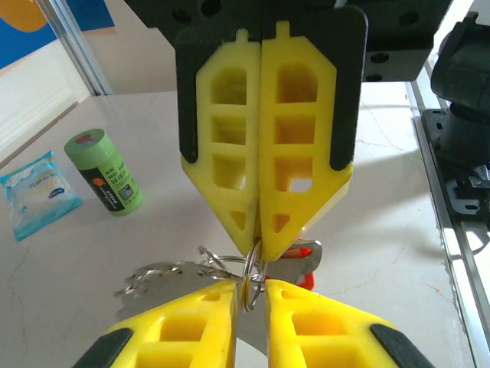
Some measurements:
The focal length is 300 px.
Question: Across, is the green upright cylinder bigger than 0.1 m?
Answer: No.

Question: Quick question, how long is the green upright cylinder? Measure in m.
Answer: About 0.115 m.

